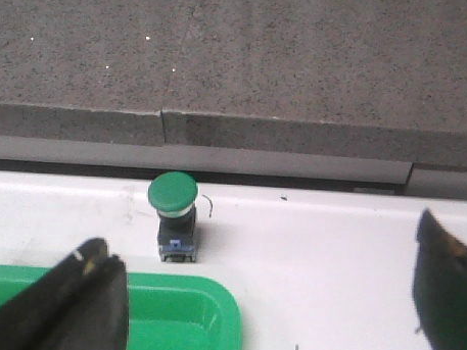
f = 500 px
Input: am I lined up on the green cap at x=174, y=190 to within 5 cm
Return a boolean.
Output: False
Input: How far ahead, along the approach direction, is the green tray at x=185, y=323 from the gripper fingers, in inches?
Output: 8.3 in
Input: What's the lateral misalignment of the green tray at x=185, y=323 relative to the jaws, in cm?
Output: Left 5.8 cm
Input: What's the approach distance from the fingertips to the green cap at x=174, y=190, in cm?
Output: 24.5 cm
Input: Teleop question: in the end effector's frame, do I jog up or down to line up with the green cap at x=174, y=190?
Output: Down
